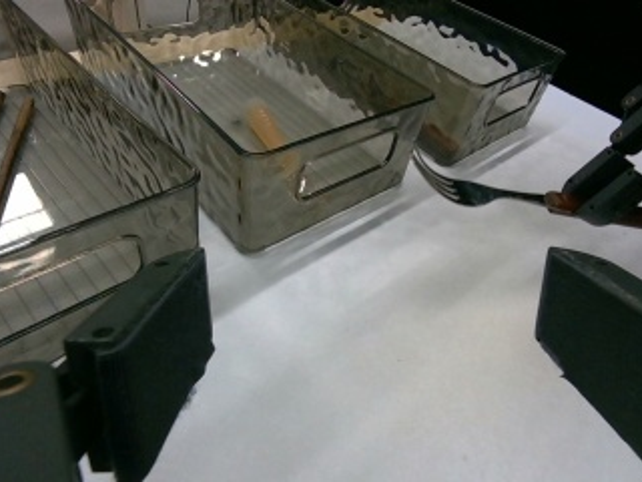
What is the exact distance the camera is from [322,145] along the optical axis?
0.243m

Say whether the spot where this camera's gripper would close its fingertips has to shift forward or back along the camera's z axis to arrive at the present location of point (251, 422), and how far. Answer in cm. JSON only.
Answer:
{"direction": "forward", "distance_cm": 9.0}

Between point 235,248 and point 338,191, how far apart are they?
7.6 cm

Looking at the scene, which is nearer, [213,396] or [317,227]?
[213,396]

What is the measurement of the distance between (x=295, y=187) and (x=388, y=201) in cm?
9.8

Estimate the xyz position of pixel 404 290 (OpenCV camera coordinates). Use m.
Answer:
(0.052, 0.031, 0.270)

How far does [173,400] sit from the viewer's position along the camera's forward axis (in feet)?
0.266

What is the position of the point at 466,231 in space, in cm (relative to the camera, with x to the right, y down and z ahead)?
(10.7, -0.7, 31.6)

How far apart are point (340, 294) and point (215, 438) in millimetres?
104

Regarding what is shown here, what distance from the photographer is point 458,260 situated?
295 mm

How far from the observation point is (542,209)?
0.348 meters

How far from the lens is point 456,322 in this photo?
25.8cm

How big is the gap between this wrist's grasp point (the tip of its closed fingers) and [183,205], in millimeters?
120

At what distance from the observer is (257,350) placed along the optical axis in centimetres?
22.8

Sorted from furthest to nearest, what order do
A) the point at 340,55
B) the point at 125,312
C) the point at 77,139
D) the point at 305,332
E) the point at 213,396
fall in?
the point at 340,55 → the point at 77,139 → the point at 305,332 → the point at 213,396 → the point at 125,312

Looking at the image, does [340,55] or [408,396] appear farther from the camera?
[340,55]

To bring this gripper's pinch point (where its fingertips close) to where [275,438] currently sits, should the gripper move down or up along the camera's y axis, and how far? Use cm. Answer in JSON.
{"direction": "down", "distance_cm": 8.2}

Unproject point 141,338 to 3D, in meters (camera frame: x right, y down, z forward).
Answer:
(-0.028, 0.015, 0.070)

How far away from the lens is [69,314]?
193 mm

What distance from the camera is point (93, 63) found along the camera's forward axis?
13.72 inches

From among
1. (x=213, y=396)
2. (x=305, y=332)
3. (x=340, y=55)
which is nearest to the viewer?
(x=213, y=396)

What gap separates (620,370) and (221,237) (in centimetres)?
23.6

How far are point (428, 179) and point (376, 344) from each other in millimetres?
165

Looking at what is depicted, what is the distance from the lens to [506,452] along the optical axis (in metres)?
0.207

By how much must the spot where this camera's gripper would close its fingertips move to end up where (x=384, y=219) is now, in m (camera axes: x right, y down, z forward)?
(0.031, -0.023, 0.200)

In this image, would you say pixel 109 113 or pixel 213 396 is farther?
pixel 109 113

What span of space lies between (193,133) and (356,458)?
0.192 m
